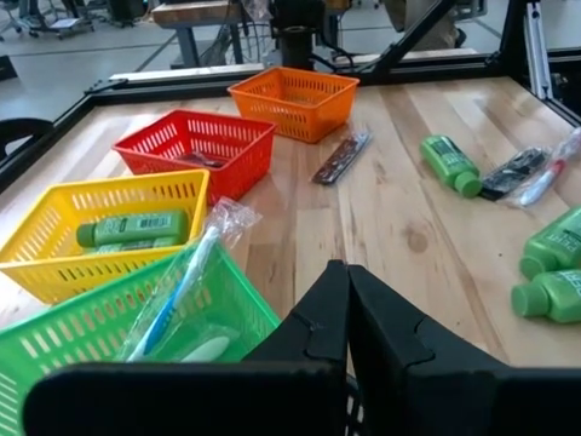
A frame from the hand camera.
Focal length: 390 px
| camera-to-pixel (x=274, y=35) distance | 642 mm |
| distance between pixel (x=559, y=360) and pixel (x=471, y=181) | 206 mm |
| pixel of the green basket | (x=102, y=339) |
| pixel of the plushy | plushy not visible |
